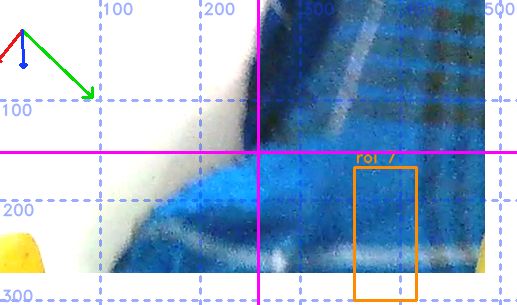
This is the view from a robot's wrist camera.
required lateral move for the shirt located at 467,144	right
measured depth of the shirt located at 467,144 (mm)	153
